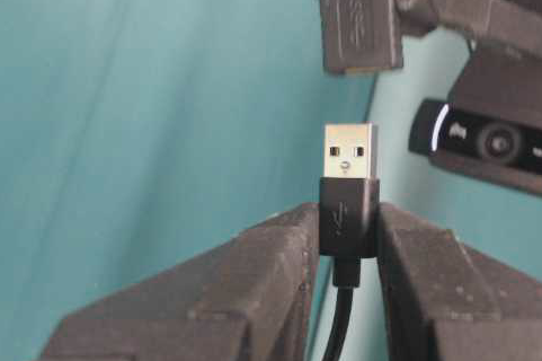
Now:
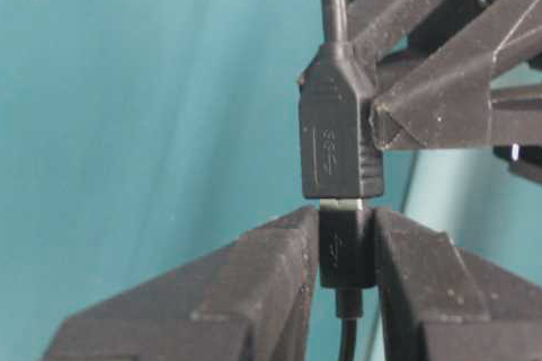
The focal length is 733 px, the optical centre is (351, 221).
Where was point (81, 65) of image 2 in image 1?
[35, 94]
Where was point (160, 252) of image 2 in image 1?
[104, 283]
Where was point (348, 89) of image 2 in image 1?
moved
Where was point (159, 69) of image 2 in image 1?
[110, 103]
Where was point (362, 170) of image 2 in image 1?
moved
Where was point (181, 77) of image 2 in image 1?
[131, 112]
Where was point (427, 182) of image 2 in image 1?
hidden
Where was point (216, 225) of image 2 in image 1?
[160, 259]
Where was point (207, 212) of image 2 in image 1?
[152, 246]
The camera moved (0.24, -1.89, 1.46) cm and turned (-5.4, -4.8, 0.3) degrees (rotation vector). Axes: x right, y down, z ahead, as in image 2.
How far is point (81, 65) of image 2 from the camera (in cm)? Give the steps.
Match in image 1: (35, 94)
Lens distortion: small
Corrected for the turn = (35, 94) rotated by (5.4, 4.8, -0.3) degrees = (99, 28)
Disparity in y = 28 − 65 = -37 px
Pixels from centre = 28 − 221 = -193 px
Depth = (focal length × move down − pixels from centre × move ahead) ÷ disparity = (733 × (-1.89) − (-193) × 1.46) ÷ (-37) = (-1385.37 − (-281.78)) ÷ (-37) = -1103.59 ÷ (-37) = 29.8 cm
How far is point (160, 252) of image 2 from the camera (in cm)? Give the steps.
Match in image 1: (104, 283)
Lens distortion: small
Corrected for the turn = (104, 283) rotated by (5.4, 4.8, -0.3) degrees = (172, 214)
Disparity in y = 214 − 252 = -38 px
Pixels from centre = 214 − 221 = -7 px
Depth = (focal length × move down − pixels from centre × move ahead) ÷ disparity = (733 × (-1.89) − (-7) × 1.46) ÷ (-38) = (-1385.37 − (-10.22)) ÷ (-38) = -1375.15 ÷ (-38) = 36.2 cm
